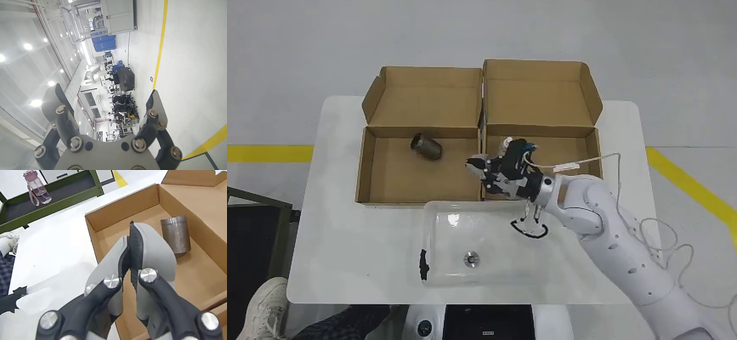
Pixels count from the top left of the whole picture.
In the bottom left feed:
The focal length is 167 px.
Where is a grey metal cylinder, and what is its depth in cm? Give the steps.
Position in the image: (176, 234)
Edges: (173, 217), (179, 256)
Apparent size = √((179 − 173)² + (256 − 217)²) = 39 px
True size ≈ 7.9 cm
Distance from the camera = focal length × true size / apparent size = 167 × 7.9 / 39 = 33.8 cm
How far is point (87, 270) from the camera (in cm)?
27.8
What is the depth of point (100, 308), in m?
0.079
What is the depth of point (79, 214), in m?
0.558
